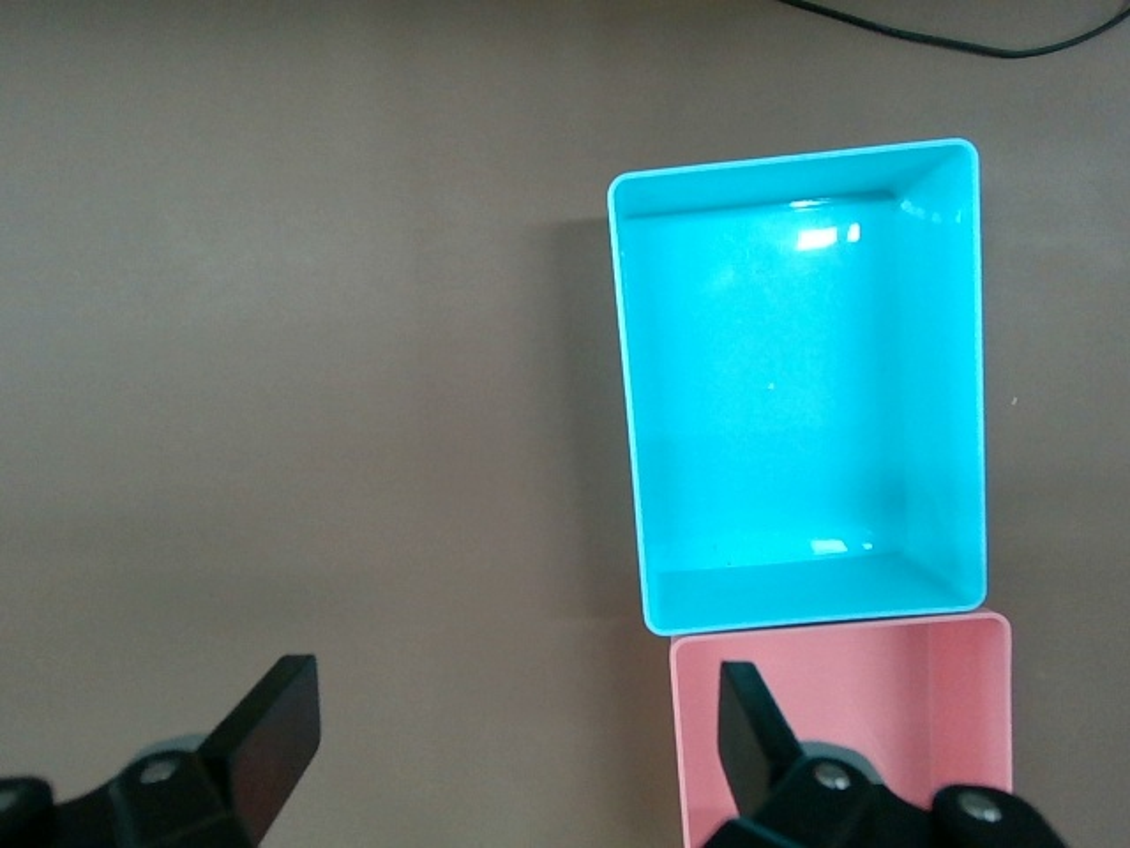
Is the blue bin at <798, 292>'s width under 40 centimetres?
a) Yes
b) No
a) Yes
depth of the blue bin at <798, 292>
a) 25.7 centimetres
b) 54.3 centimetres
b) 54.3 centimetres
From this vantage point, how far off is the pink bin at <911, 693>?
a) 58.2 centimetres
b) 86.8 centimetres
a) 58.2 centimetres
